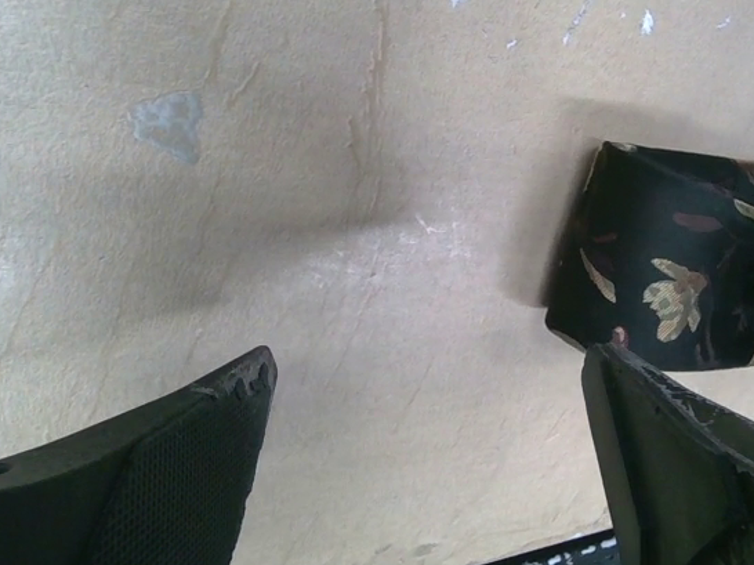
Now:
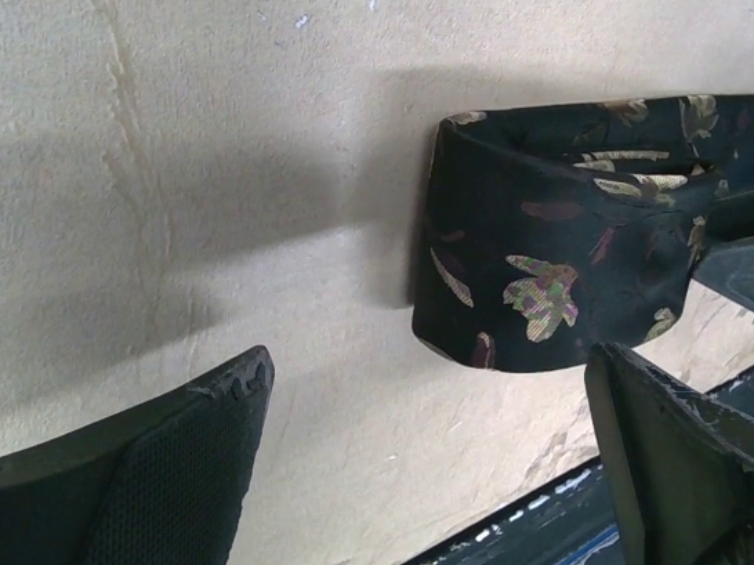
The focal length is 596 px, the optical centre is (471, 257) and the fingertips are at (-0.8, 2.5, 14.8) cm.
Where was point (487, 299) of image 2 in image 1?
[628, 296]
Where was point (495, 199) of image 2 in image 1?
[648, 208]
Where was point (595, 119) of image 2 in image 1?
[726, 172]
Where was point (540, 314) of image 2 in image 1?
[671, 315]
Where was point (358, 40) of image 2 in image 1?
[549, 67]
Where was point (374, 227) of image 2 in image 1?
[528, 227]
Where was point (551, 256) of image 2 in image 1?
[689, 263]
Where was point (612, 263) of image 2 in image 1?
[732, 279]
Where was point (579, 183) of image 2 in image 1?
[723, 199]
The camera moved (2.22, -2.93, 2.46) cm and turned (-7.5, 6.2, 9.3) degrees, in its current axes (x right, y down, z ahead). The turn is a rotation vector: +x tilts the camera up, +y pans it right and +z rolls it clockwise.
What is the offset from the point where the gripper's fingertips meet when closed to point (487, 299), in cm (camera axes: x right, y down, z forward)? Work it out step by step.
In image 1: (628, 296)
Lens distortion: small
Corrected for the turn = (628, 296) rotated by (7.5, -6.2, -9.3) degrees = (559, 198)
Shift in y = 198 - 299 = -101 px
Pixels from centre = 198 - 257 = -59 px
Depth = (focal length * move down - pixels from centre * move ahead) / shift = (596 * (-2.93) - (-59) * 2.46) / (-101) = (-1746.28 - (-145.14)) / (-101) = -1601.14 / (-101) = 15.9 cm
Right of the camera = (x - centre x) * depth / focal length = (487 - 471) * 15.9 / 596 = 0.4 cm
Down from the camera = (y - centre y) * depth / focal length = (299 - 257) * 15.9 / 596 = 1.1 cm
From the fingertips = (right, down, depth) - fingertips = (0.4, 1.1, 15.9) - (-0.8, 2.5, 14.8) = (1.2, -1.4, 1.1) cm
Between the fingers? no
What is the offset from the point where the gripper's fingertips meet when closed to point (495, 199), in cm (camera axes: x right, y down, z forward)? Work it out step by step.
In image 1: (648, 208)
Lens distortion: small
Corrected for the turn = (648, 208) rotated by (7.5, -6.2, -9.3) degrees = (567, 108)
Shift in y = 108 - 199 = -91 px
Pixels from centre = 108 - 257 = -149 px
Depth = (focal length * move down - pixels from centre * move ahead) / shift = (596 * (-2.93) - (-149) * 2.46) / (-91) = (-1746.28 - (-366.54)) / (-91) = -1379.74 / (-91) = 15.2 cm
Right of the camera = (x - centre x) * depth / focal length = (495 - 471) * 15.2 / 596 = 0.6 cm
Down from the camera = (y - centre y) * depth / focal length = (199 - 257) * 15.2 / 596 = -1.5 cm
From the fingertips = (right, down, depth) - fingertips = (0.6, -1.5, 15.2) - (-0.8, 2.5, 14.8) = (1.4, -4.0, 0.4) cm
Between the fingers? no
